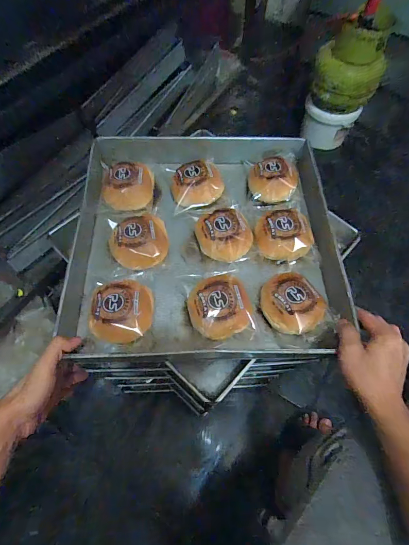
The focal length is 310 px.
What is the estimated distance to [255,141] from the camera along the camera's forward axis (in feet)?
2.023

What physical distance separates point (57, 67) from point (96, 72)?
11.5 centimetres

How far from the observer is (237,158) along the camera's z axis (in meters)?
0.630

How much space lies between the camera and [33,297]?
2.914 ft

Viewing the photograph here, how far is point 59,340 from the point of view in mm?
388

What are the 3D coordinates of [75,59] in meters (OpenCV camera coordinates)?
(-0.306, -0.507, 0.738)

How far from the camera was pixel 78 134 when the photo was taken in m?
0.846

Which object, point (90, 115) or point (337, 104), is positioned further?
point (337, 104)

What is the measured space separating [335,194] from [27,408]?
1.408 metres

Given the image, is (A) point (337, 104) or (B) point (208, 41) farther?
(A) point (337, 104)

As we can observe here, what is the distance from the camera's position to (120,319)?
43.4 cm

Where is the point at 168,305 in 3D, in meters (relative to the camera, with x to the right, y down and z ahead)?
(-0.057, 0.052, 0.489)

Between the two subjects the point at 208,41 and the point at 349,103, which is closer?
the point at 208,41

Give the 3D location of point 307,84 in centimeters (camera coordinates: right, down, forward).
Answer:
(42.2, -76.9, 126.7)

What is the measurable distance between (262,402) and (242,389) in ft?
0.220

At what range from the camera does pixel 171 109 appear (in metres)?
1.091

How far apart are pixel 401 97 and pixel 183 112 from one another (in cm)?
86.1

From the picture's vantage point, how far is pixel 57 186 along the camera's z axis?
2.863ft

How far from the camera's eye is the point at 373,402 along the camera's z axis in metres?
0.357

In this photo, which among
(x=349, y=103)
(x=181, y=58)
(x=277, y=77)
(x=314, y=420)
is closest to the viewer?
(x=314, y=420)

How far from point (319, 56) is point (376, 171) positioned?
51.0cm

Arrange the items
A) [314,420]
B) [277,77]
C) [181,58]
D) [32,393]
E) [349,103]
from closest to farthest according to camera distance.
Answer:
[32,393]
[314,420]
[181,58]
[349,103]
[277,77]

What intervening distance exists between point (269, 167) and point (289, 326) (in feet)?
0.968
